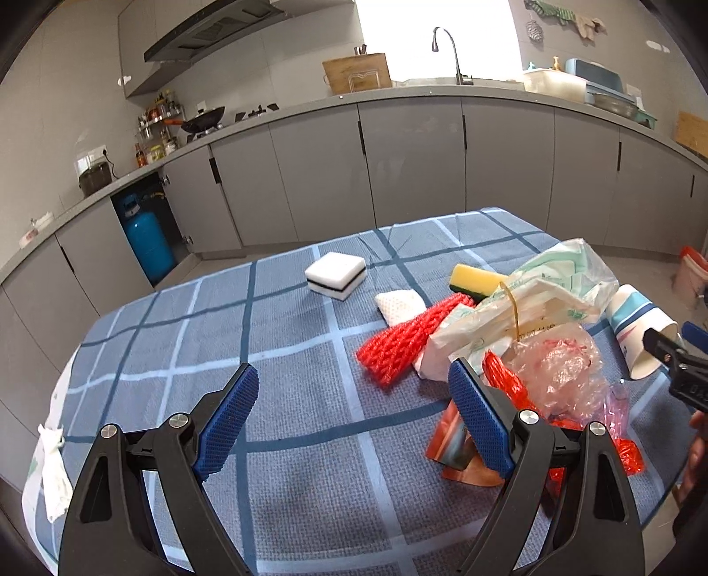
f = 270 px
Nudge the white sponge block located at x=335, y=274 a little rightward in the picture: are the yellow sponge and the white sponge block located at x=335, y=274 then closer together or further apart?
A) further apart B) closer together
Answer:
B
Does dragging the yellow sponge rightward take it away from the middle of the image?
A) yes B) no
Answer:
A
